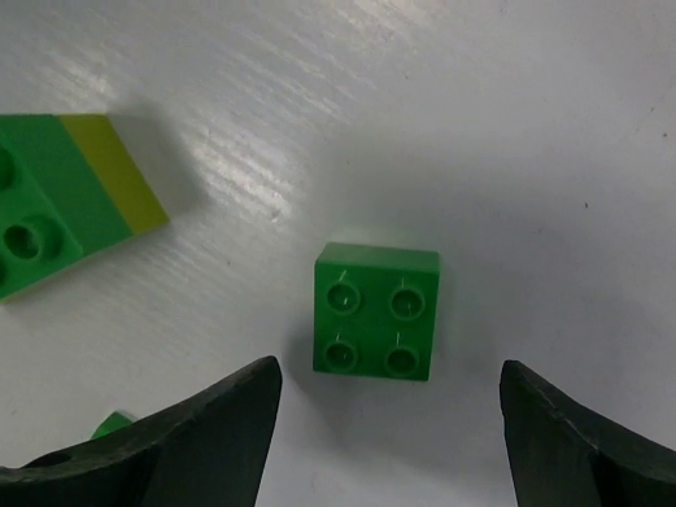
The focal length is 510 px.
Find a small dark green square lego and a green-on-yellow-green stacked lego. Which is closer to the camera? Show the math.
Small dark green square lego: pixel (376, 311), depth: about 13.0 cm
Green-on-yellow-green stacked lego: pixel (46, 208), depth: about 10.4 cm
Depths: 10.4 < 13.0
Answer: green-on-yellow-green stacked lego
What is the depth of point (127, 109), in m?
0.13
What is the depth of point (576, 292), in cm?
14.5
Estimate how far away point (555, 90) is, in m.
0.13
